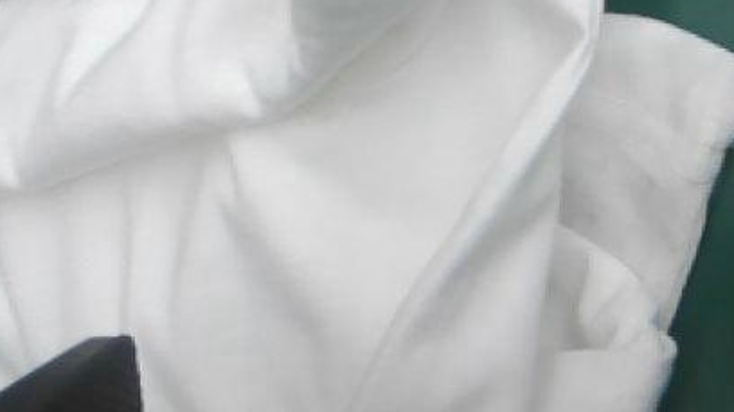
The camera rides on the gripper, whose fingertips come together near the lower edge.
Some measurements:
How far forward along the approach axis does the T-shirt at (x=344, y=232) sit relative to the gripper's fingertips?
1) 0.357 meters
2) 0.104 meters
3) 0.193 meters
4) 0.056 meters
4)
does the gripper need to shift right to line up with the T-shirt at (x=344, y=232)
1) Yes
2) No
2)
